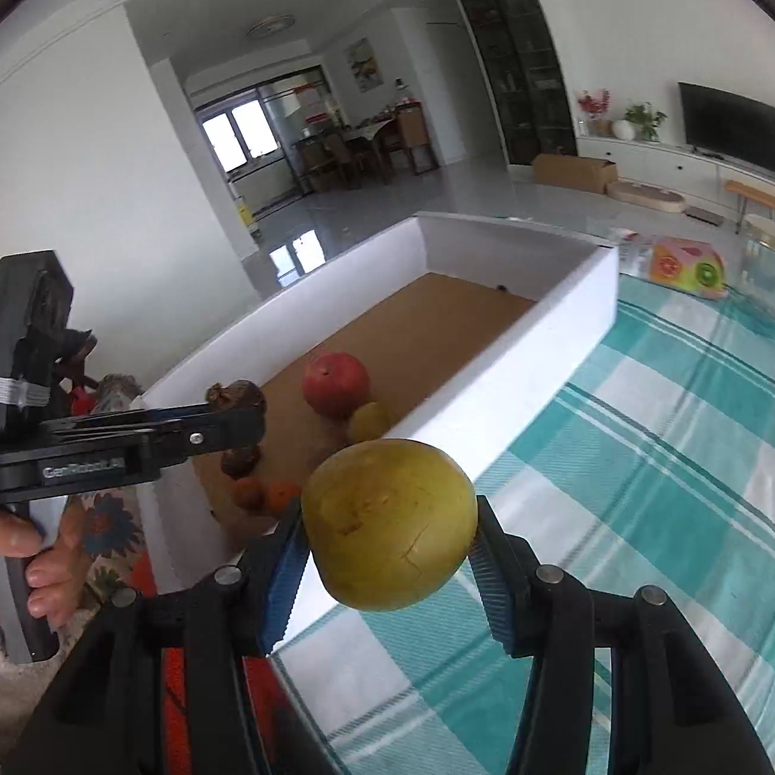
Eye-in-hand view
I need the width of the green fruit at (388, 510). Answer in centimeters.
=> 4.8
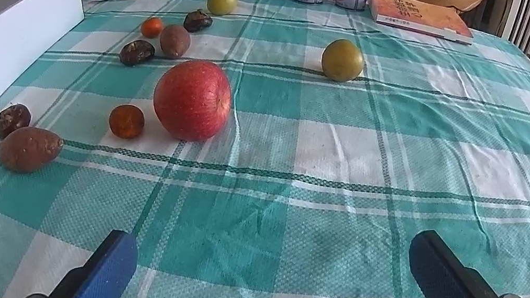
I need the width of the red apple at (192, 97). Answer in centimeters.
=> 6.3
